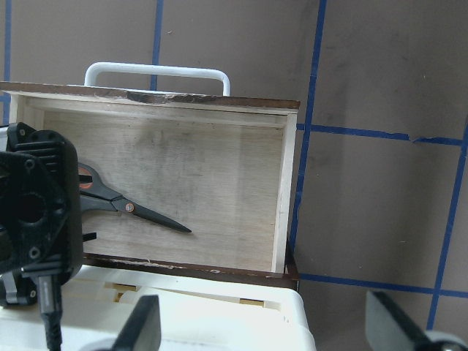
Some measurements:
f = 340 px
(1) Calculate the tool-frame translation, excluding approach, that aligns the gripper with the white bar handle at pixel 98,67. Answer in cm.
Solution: left 17 cm, up 16 cm
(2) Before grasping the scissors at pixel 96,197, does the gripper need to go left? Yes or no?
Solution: yes
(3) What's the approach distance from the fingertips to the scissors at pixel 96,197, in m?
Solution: 0.25 m
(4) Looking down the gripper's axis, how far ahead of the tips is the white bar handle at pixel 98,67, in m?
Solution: 0.24 m
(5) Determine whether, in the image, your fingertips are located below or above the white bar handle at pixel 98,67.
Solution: below
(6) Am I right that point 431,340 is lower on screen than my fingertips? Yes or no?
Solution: yes
